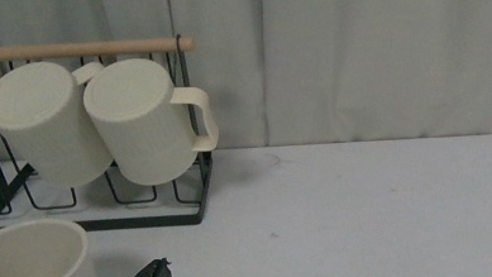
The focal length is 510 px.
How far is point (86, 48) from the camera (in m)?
0.493
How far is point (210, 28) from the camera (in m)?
0.531
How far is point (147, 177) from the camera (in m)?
0.480
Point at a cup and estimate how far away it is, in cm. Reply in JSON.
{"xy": [132, 101], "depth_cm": 42.3}
